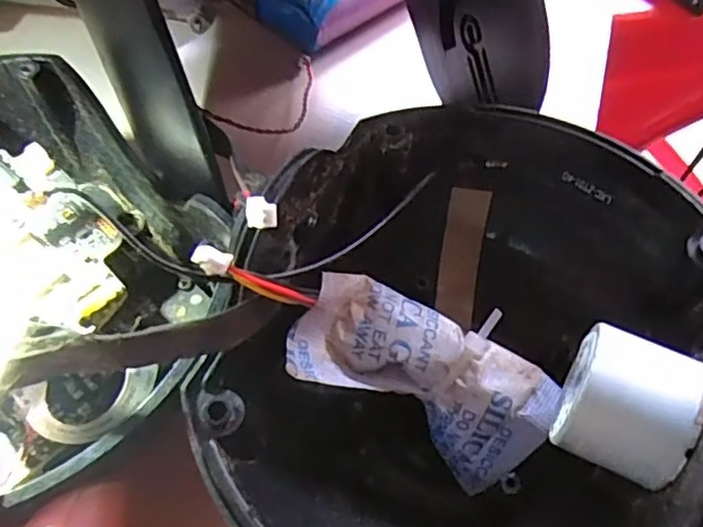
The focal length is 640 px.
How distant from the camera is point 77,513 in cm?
11.0

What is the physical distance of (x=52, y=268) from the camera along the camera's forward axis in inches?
5.61

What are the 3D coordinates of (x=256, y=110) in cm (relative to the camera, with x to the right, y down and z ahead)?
(-3.3, -5.3, 22.0)

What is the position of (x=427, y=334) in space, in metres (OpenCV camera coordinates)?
(0.016, 0.015, 0.133)

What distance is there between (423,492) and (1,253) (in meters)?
0.111

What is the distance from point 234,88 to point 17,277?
113 mm

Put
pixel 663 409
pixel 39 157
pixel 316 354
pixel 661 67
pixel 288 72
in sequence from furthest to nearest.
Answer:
pixel 661 67, pixel 288 72, pixel 39 157, pixel 316 354, pixel 663 409

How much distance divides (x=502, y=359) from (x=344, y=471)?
44mm

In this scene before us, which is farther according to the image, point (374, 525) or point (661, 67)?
point (661, 67)

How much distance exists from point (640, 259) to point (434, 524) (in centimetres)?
7.6

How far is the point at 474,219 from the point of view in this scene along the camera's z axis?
0.163m

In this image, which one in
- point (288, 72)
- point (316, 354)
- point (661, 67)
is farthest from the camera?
point (661, 67)

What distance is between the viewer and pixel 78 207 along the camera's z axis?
0.497ft

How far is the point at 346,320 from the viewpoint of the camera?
0.135m

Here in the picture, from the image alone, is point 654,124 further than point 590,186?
Yes

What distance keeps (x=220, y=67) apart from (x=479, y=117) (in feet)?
0.405

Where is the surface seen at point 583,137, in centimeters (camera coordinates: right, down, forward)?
(5.1, -2.7, 13.9)

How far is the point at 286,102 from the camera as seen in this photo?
22.2cm

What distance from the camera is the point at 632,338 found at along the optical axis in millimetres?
118

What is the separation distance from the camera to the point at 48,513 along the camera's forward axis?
0.354ft

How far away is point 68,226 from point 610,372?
120 millimetres

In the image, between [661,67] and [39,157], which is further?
[661,67]

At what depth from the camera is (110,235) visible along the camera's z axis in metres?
0.148
